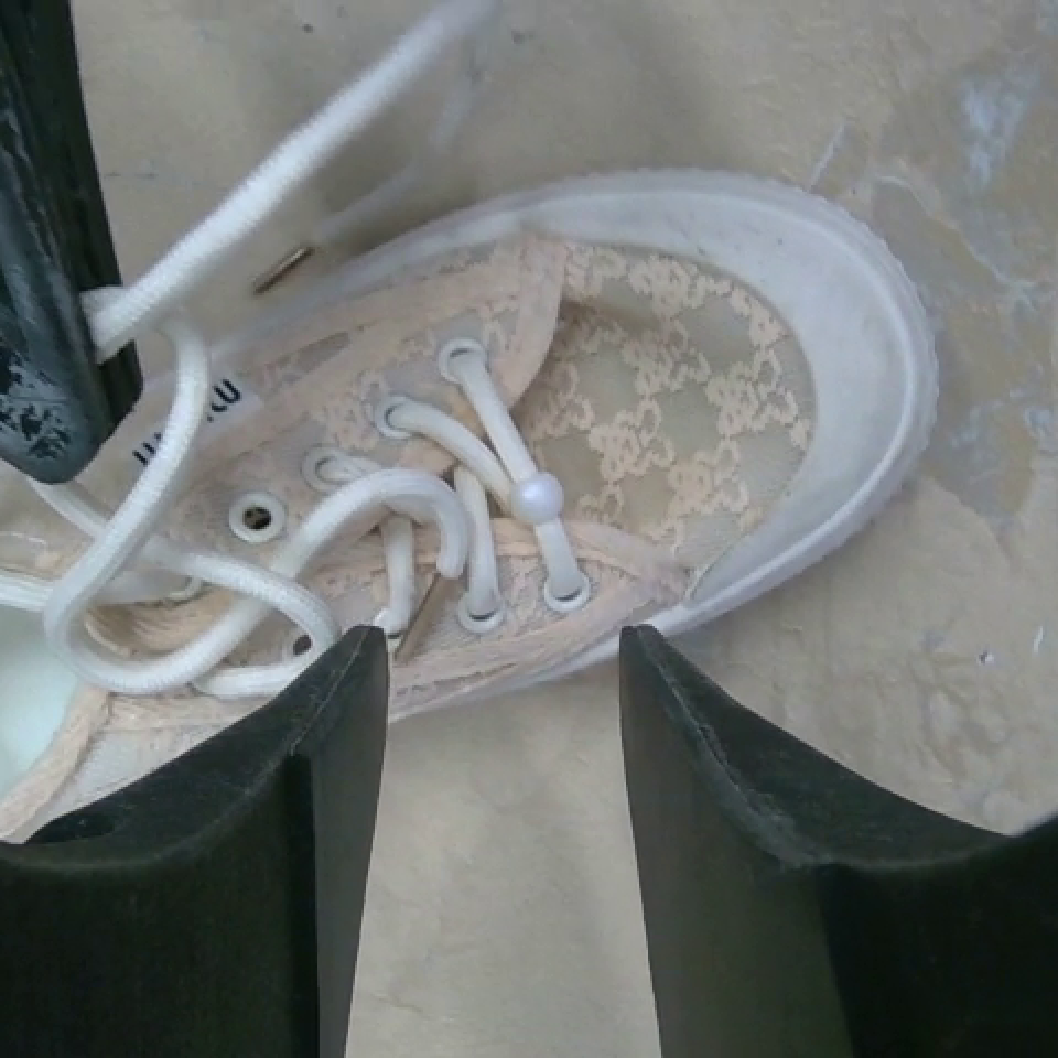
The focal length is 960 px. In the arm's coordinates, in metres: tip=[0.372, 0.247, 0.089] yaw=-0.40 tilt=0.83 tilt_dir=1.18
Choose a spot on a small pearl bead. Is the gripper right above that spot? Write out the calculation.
Small pearl bead: pixel (536, 494)
Where the gripper would land: (502, 619)
Gap right in the picture ~ 0.006 m
Gap up in the picture ~ 0.022 m
Picture right, in the arm's axes = (cos(yaw), sin(yaw)) = (cos(-0.40), sin(-0.40)) = (0.921, -0.389)
Picture up, in the arm's axes = (-sin(yaw), cos(yaw)) = (0.389, 0.921)
Move = gap right * picture right + gap up * picture up = 0.006 * (0.921, -0.389) + 0.022 * (0.389, 0.921) = (0.014, 0.018) m
New position = tip + move = (0.372, 0.247) + (0.014, 0.018) = (0.386, 0.265) m
Length of the move = sqrt(0.014**2 + 0.018**2) = 0.023 m
Lined up (within 0.02 m)? 0.023 >= 0.02, so no
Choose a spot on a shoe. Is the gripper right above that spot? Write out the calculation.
Shoe: pixel (574, 417)
Where the gripper would land: (502, 619)
Gap right in the picture ~ 0.014 m
Gap up in the picture ~ 0.037 m
Picture right, in the arm's axes = (cos(yaw), sin(yaw)) = (cos(-0.40), sin(-0.40)) = (0.921, -0.389)
Picture up, in the arm's axes = (-sin(yaw), cos(yaw)) = (0.389, 0.921)
Move = gap right * picture right + gap up * picture up = 0.014 * (0.921, -0.389) + 0.037 * (0.389, 0.921) = (0.027, 0.029) m
New position = tip + move = (0.372, 0.247) + (0.027, 0.029) = (0.399, 0.276) m
Length of the move = sqrt(0.027**2 + 0.029**2) = 0.040 m
Lined up (within 0.02 m)? 0.040 >= 0.02, so no
